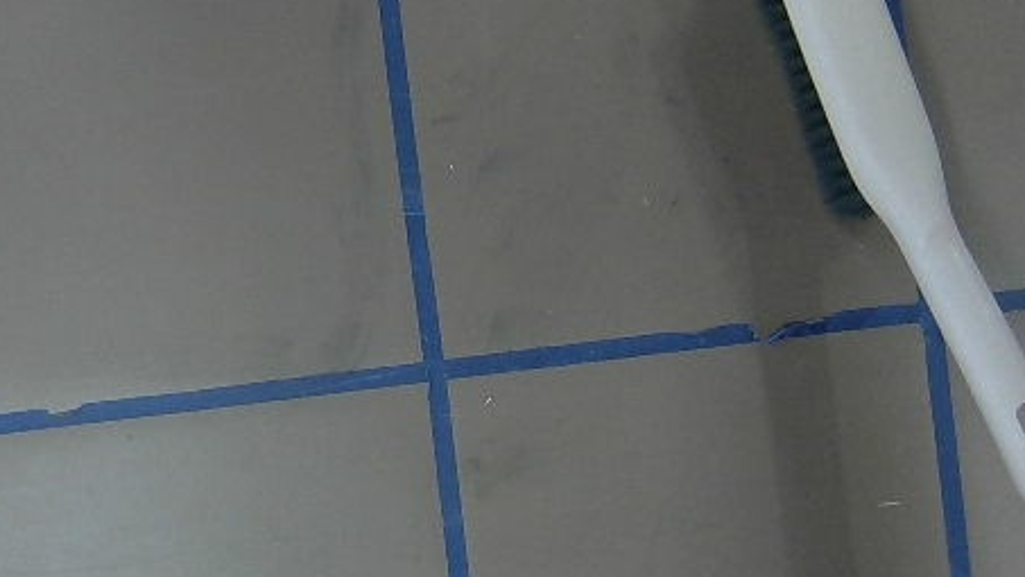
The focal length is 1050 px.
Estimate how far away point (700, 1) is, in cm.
50.2
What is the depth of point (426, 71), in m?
0.51
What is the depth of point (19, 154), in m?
0.51
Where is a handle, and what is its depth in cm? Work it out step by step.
Position in the image: (1021, 422)
Edge pixels: (966, 381), (1023, 353)
Apparent size = √((1023 - 966)² + (381 - 353)²) = 64 px
Actual size ≈ 2.4 cm
Distance = focal length · actual size / apparent size = 1050 · 2.4 / 64 = 39.4 cm
